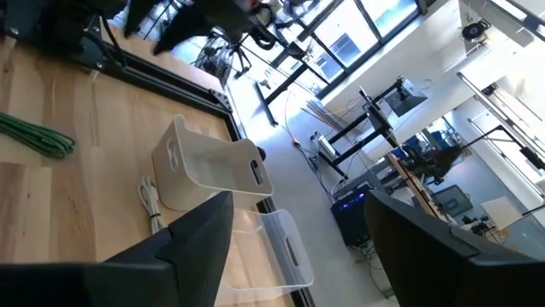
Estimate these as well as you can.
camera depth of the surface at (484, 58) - 14 feet
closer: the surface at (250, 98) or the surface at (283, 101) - the surface at (250, 98)
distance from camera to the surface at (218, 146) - 2 feet
